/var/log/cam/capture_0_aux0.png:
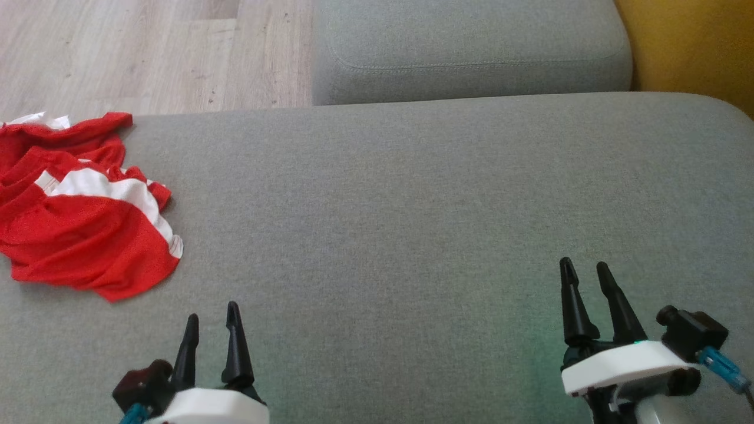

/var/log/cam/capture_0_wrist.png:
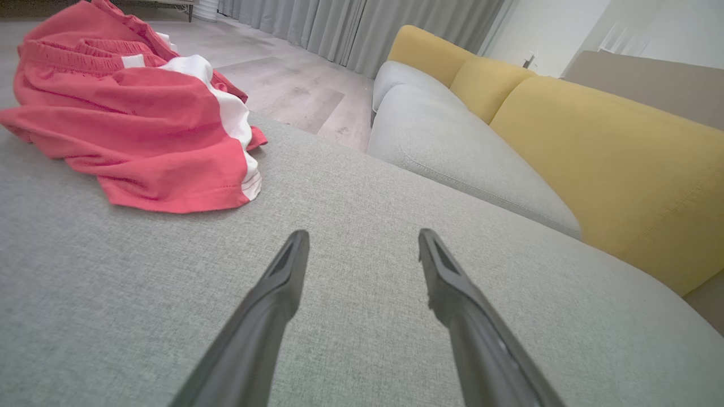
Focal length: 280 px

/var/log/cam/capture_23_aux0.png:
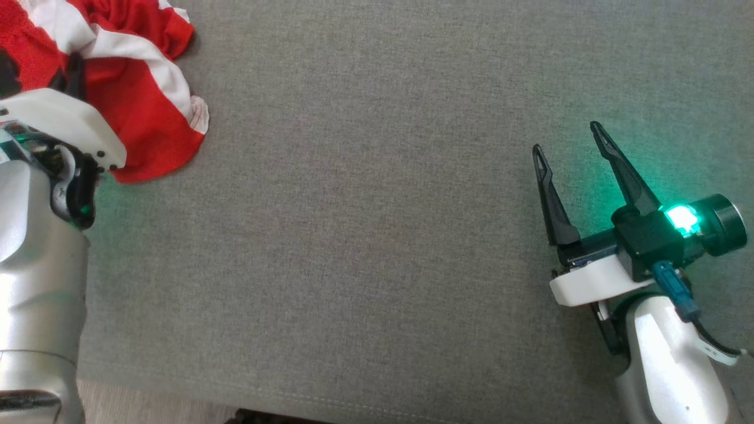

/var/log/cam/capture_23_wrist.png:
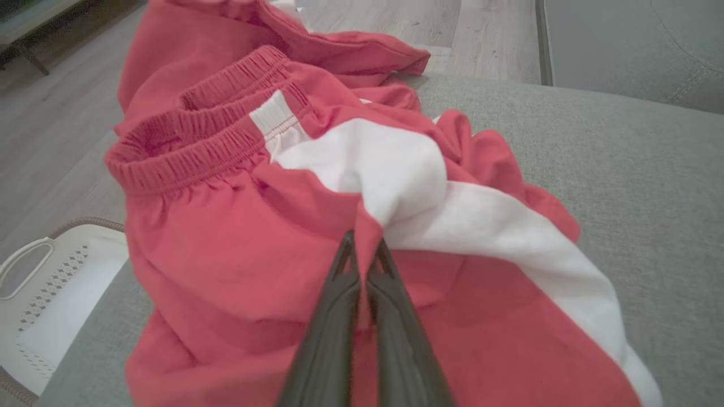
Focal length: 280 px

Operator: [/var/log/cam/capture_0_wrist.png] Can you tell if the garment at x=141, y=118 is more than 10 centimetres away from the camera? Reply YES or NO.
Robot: YES
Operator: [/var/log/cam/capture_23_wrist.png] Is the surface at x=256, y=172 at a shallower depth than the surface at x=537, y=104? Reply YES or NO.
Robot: YES
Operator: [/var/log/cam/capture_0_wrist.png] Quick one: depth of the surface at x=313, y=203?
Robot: 26.7 centimetres
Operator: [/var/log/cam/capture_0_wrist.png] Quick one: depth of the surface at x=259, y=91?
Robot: 158.3 centimetres
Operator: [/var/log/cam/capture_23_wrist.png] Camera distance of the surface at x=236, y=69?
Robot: 18.4 centimetres
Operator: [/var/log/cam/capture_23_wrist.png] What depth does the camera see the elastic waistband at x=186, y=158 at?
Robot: 15.4 centimetres
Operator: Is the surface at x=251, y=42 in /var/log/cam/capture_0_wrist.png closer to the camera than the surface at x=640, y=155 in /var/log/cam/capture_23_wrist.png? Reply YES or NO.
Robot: NO
